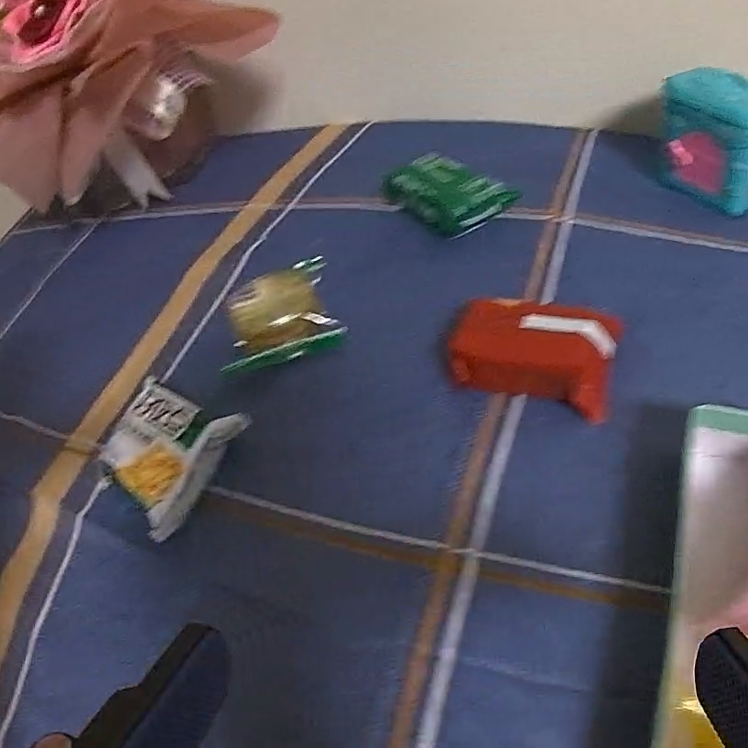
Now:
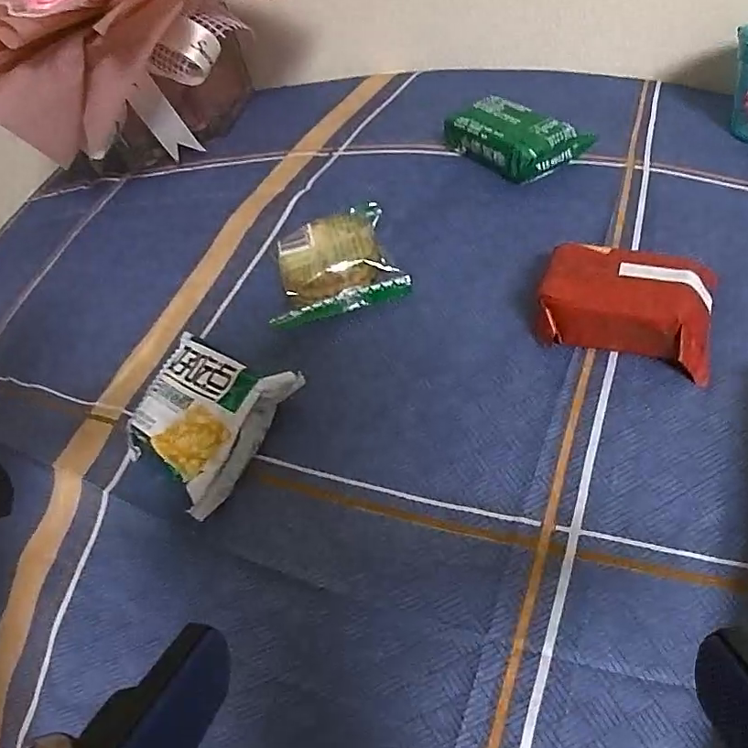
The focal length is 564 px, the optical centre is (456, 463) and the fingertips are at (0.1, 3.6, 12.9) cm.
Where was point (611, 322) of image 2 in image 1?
[514, 369]
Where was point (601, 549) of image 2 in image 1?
[498, 569]
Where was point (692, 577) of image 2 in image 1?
[579, 592]
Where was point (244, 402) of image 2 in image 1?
[198, 440]
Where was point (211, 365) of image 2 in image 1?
[171, 407]
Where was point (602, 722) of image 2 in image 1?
[494, 717]
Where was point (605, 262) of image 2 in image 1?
[511, 315]
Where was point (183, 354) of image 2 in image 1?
[147, 396]
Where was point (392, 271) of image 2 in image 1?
[330, 323]
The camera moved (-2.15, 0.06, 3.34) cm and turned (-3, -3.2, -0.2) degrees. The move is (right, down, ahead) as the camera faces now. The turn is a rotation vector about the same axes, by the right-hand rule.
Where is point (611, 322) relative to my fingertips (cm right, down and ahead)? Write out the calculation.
Match in image 1: (514, 369)
Lens distortion: too large to triangulate
Depth by eye ≈ 21.4 cm
Right of the camera ≈ 6.2 cm
Down from the camera ≈ -5.6 cm
From the fingertips = (right, down, depth) - fingertips = (6.2, -5.6, 21.4) - (0.1, 3.6, 12.9) = (6.1, -9.2, 8.5) cm
Is that point where the fingertips would close? no
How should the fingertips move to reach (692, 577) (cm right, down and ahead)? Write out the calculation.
Match in image 1: (579, 592)
Lens distortion: too large to triangulate
Depth by eye ≈ 17.8 cm
Right of the camera ≈ 8.1 cm
Down from the camera ≈ 3.9 cm
From the fingertips = (right, down, depth) - fingertips = (8.1, 3.9, 17.8) - (0.1, 3.6, 12.9) = (8.0, 0.3, 4.9) cm
Is that point where the fingertips would close? no
